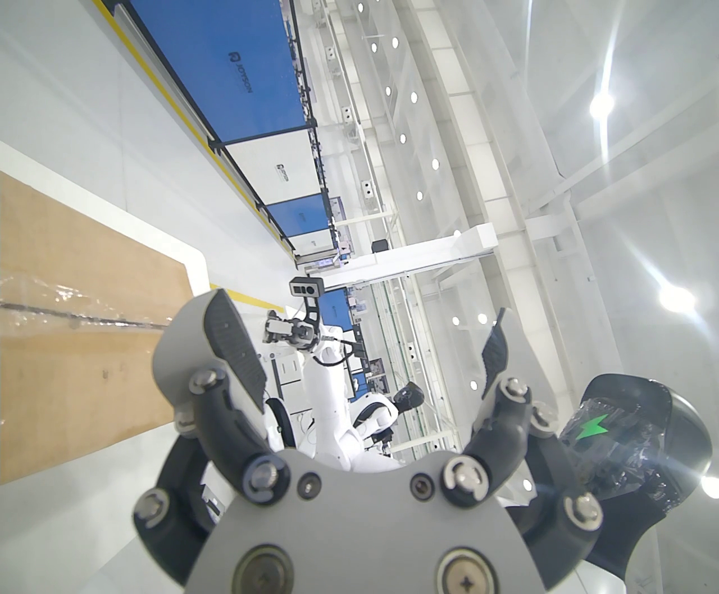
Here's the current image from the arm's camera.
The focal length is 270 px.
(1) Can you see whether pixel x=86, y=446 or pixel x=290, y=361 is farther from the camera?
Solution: pixel x=290, y=361
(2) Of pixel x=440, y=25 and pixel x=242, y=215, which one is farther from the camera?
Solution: pixel x=440, y=25
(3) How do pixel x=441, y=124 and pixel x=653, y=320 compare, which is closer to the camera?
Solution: pixel x=653, y=320
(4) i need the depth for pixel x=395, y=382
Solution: about 7.70 m
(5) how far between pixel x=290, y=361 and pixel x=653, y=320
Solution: about 5.30 m
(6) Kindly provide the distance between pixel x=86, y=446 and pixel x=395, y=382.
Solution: about 7.92 m
